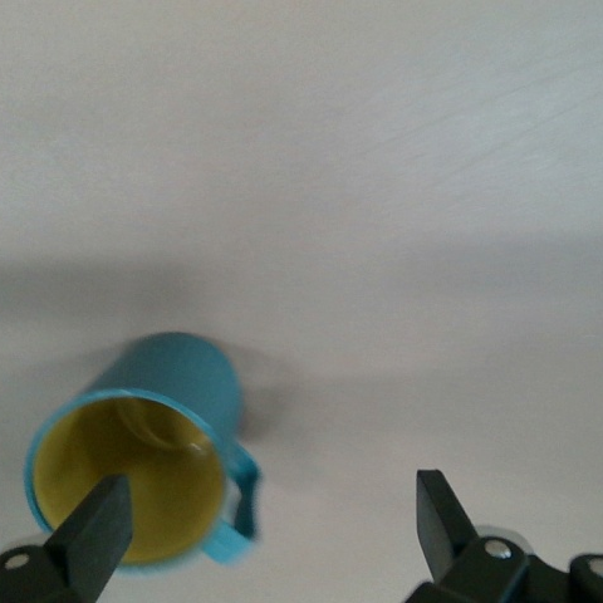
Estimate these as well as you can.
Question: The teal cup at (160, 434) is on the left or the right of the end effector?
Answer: Left.

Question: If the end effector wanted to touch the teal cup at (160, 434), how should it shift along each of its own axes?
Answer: Left by 0.077 m, down by 0.034 m, forward by 0.128 m.

